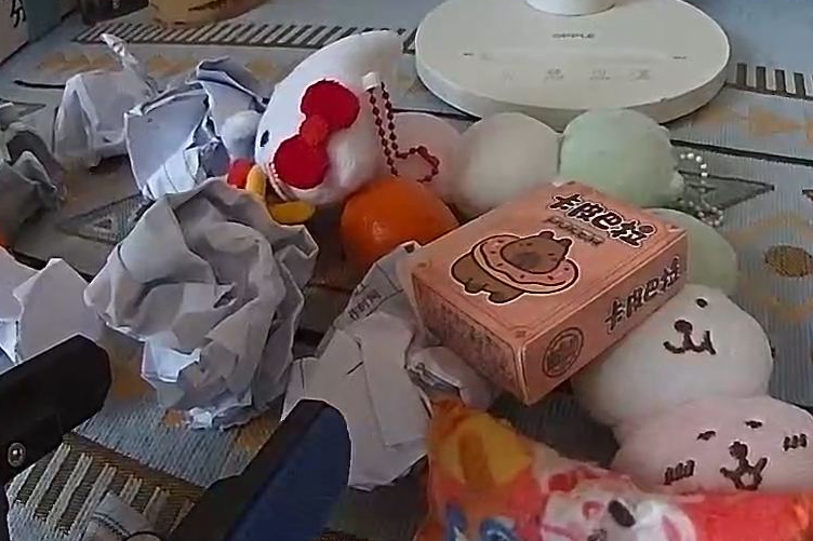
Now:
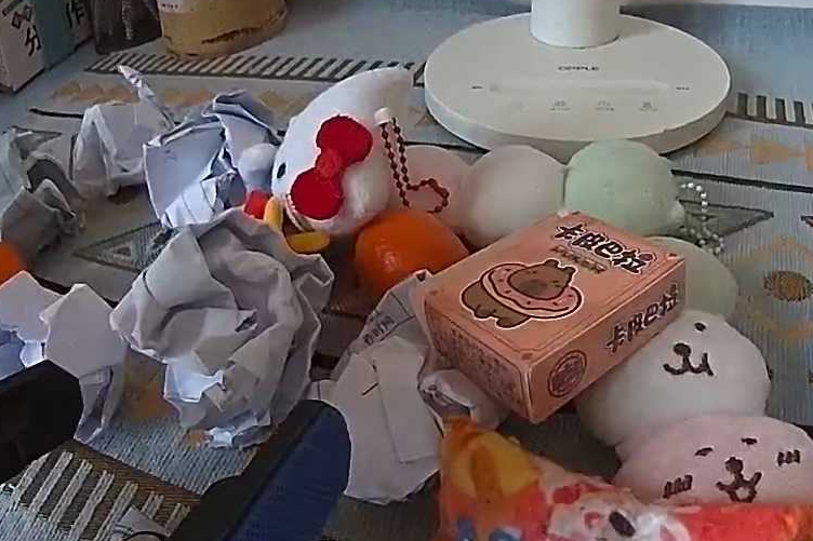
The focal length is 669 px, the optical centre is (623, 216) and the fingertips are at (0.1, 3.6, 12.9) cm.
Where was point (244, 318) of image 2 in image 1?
[223, 293]
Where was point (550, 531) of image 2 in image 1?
[545, 521]
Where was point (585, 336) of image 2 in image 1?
[582, 312]
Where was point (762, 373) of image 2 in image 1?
[765, 352]
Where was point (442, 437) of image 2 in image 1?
[430, 419]
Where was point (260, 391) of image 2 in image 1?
[239, 370]
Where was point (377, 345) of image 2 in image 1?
[363, 320]
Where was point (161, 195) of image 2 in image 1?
[143, 166]
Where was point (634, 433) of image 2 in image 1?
[632, 415]
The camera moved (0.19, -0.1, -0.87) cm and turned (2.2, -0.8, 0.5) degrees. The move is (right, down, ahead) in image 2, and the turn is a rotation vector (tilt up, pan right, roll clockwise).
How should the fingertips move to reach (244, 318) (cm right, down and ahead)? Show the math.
Same point in image 1: (223, 293)
Lens distortion: too large to triangulate
Estimated depth: about 14.2 cm
Right of the camera: about -9.2 cm
Down from the camera: about 2.5 cm
From the fingertips = (right, down, depth) - fingertips = (-9.2, 2.5, 14.2) - (0.1, 3.6, 12.9) = (-9.3, -1.1, 1.3) cm
If I closed now, would that point be between the fingertips? no
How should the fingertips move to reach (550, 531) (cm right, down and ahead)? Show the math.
Same point in image 1: (545, 521)
Lens distortion: too large to triangulate
Estimated depth: about 11.8 cm
Right of the camera: about -1.4 cm
Down from the camera: about 6.1 cm
From the fingertips = (right, down, depth) - fingertips = (-1.4, 6.1, 11.8) - (0.1, 3.6, 12.9) = (-1.5, 2.5, -1.1) cm
If I closed now, would that point be between the fingertips? no
